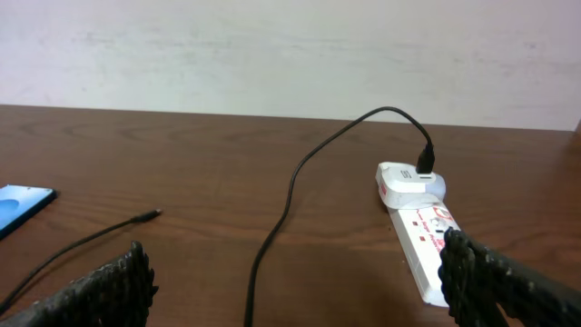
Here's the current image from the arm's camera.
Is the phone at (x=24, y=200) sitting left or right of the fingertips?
Left.
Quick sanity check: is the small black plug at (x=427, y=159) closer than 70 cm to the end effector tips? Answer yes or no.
Yes.
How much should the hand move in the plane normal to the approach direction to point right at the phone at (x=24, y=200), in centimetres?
Left 32.4 cm and down 12.0 cm.
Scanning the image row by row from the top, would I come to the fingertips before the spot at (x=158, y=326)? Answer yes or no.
Yes.
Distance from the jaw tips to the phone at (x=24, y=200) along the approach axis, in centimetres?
About 23.2 cm.
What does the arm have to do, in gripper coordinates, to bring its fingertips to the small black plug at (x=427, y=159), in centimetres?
Right 15.7 cm, down 6.5 cm and forward 23.4 cm.
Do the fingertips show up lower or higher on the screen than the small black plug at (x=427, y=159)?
Lower.
